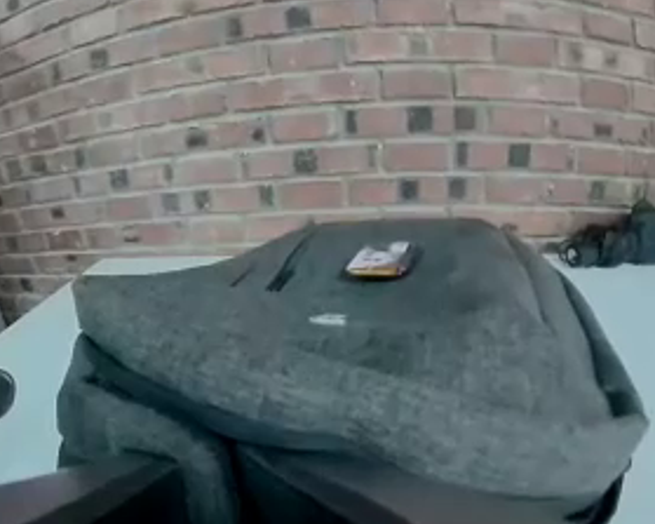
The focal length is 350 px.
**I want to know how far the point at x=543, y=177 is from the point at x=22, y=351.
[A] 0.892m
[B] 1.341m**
A

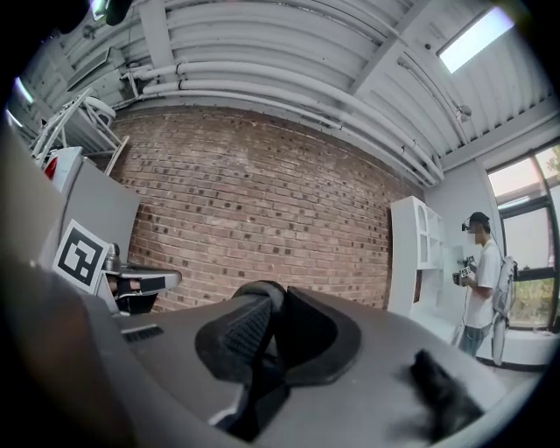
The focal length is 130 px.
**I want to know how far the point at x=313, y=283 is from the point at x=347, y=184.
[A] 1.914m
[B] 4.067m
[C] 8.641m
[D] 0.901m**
D

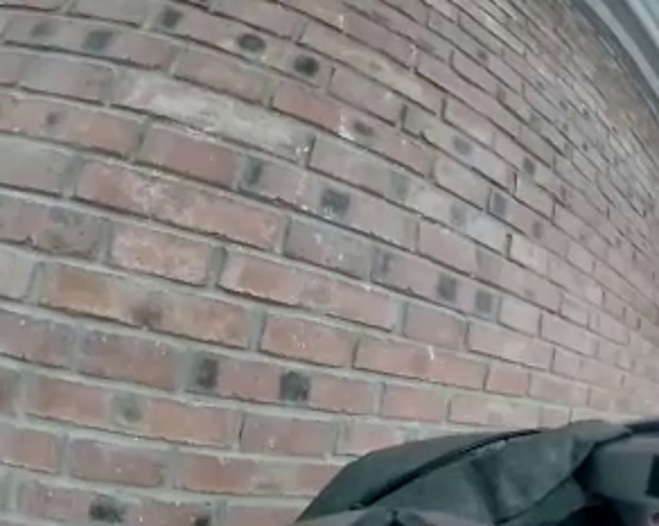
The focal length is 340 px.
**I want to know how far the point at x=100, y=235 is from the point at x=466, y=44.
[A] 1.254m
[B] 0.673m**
B

